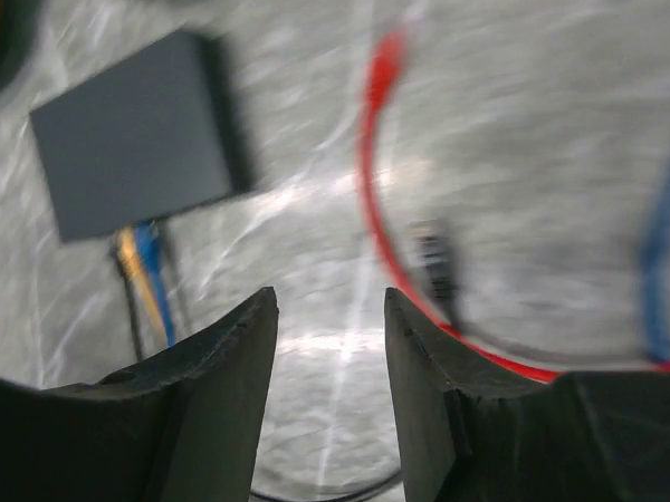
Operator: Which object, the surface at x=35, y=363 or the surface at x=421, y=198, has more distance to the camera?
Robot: The surface at x=35, y=363.
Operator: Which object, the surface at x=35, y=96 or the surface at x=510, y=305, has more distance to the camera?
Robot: The surface at x=35, y=96.
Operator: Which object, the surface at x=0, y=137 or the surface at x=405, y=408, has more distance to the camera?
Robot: The surface at x=0, y=137.
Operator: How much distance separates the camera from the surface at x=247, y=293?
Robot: Roughly 11 in.
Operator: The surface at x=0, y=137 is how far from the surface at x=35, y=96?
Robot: Roughly 2 in.
